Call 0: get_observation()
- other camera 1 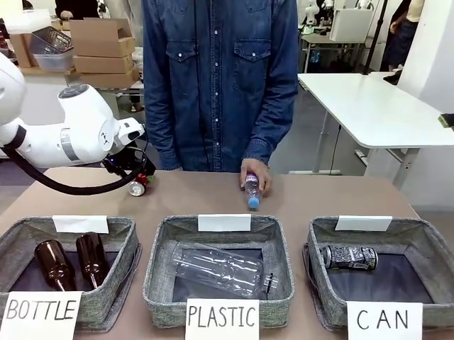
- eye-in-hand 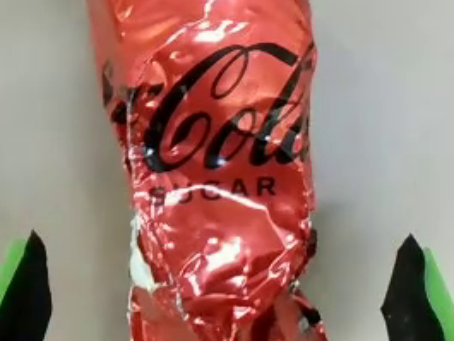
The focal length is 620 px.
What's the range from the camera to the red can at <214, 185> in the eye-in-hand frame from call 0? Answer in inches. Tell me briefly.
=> I'd say 5.3 inches.
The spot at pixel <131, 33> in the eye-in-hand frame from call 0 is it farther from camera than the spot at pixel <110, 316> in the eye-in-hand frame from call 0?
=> no
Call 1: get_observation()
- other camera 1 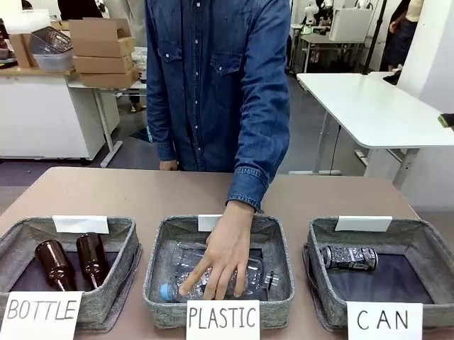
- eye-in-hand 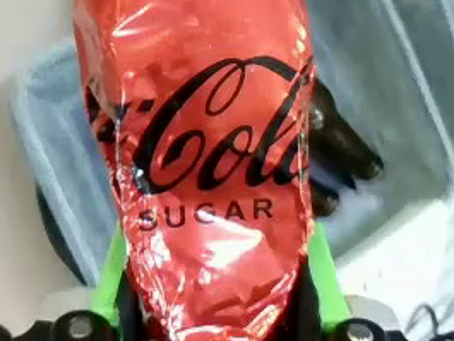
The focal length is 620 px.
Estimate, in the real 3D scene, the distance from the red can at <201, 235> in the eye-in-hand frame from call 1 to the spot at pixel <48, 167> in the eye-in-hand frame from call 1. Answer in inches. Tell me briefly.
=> My estimate is 9.9 inches.
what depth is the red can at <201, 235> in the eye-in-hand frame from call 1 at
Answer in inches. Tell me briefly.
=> About 4.9 inches from the camera.
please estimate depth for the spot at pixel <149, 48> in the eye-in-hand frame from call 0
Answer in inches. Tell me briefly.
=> About 4.9 inches from the camera.
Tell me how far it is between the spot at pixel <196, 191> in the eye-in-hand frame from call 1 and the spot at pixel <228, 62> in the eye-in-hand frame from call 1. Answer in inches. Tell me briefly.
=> approx 1.0 inches
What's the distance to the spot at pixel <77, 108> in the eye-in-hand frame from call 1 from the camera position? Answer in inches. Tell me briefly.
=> Its depth is about 16.7 inches.
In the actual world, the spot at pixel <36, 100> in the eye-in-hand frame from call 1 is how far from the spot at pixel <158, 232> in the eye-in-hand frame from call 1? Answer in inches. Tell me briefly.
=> Just about 11.2 inches.
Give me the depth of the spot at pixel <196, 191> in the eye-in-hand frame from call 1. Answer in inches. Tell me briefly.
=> About 4.9 inches from the camera.
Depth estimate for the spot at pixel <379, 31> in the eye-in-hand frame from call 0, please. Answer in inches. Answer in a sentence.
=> The camera is 7.1 inches from the spot at pixel <379, 31> in the eye-in-hand frame from call 0.
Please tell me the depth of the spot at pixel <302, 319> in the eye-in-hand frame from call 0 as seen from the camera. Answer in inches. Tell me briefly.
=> 6.0 inches from the camera.
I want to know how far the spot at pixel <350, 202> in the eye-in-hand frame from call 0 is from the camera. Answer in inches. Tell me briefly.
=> 7.3 inches from the camera.
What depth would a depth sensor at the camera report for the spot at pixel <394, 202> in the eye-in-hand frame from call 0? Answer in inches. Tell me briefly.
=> Roughly 7.4 inches.
